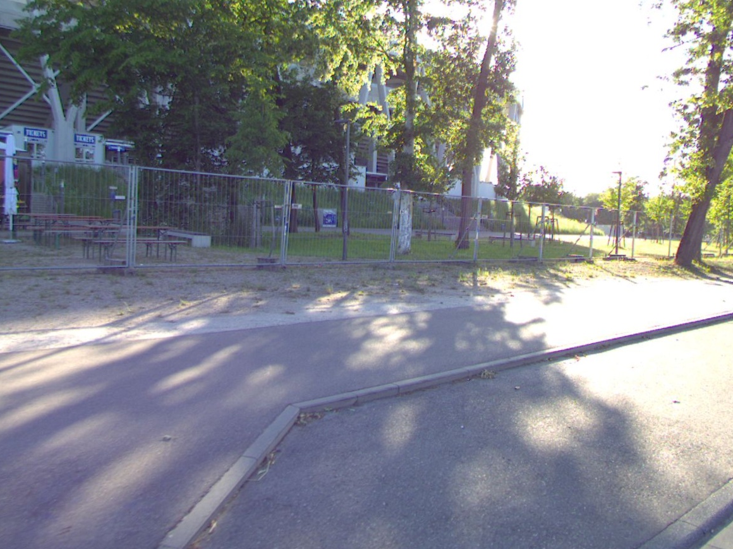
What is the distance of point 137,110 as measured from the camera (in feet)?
79.8

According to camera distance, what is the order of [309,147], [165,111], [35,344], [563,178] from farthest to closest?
[563,178] → [309,147] → [165,111] → [35,344]

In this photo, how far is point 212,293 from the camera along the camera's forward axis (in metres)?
9.37

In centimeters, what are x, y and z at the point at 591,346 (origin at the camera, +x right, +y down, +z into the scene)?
(271, 83, 785)

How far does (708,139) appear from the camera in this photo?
23.2 m

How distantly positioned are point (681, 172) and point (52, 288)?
1955 cm

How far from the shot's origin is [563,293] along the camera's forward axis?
41.4 ft

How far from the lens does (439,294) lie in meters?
11.1

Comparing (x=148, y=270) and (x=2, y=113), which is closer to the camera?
(x=148, y=270)

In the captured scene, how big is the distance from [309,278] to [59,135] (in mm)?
45712

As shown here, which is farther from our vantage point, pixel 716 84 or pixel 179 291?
pixel 716 84

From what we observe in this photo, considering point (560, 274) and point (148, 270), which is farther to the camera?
point (560, 274)

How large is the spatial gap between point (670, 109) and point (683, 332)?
18.8 meters

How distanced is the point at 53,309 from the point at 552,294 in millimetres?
8791

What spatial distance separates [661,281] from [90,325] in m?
14.3

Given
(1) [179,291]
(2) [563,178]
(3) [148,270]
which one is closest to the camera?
(1) [179,291]

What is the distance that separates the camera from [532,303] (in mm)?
10898

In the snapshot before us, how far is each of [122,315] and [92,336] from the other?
3.48ft

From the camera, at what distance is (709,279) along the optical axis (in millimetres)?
17983

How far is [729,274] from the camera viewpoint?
2055 cm

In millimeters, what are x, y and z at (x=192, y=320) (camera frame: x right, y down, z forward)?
(-2106, 535, 7478)

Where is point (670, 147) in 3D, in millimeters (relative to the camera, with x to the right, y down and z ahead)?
(11566, -4710, 24642)

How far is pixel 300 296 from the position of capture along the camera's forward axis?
32.5 feet
